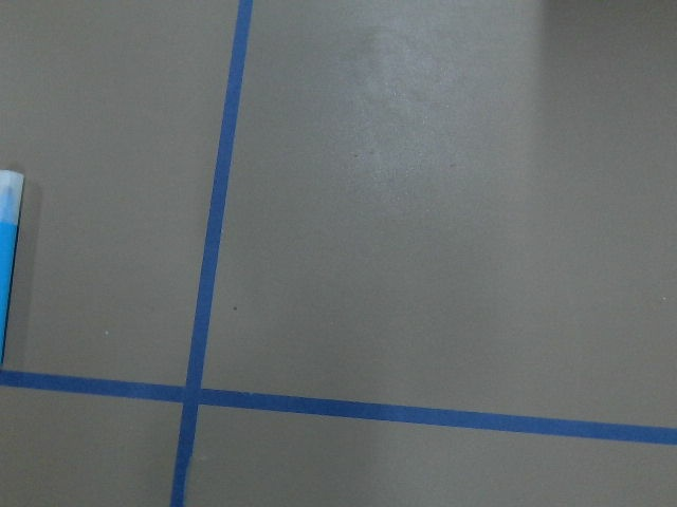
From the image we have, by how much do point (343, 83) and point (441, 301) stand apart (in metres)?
0.165

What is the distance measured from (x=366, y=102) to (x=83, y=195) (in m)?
0.205

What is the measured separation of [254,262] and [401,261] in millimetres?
98

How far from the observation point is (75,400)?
0.314 meters

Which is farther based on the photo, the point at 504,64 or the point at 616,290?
the point at 504,64

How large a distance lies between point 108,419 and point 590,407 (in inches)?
12.07

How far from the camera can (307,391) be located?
1.024 ft

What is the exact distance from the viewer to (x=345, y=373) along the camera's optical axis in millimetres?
313

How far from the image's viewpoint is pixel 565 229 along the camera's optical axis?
1.065ft

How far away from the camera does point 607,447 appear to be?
11.97 inches

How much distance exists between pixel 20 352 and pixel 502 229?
1.076 feet

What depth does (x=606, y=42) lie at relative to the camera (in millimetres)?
344

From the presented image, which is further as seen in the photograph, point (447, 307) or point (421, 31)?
point (421, 31)

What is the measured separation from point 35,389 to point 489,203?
32.2 cm

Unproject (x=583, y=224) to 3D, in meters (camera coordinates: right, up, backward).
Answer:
(0.163, 0.018, -0.325)

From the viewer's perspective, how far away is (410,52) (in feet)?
1.133

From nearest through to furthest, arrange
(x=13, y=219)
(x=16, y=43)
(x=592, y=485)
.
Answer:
(x=592, y=485)
(x=13, y=219)
(x=16, y=43)

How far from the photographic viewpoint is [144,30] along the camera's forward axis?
352mm

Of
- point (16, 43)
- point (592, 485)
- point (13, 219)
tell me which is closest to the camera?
point (592, 485)

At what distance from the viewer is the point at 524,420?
307 millimetres

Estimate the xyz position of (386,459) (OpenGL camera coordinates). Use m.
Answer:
(0.030, -0.131, -0.305)

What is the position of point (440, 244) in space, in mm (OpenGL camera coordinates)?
(68, 5, -324)
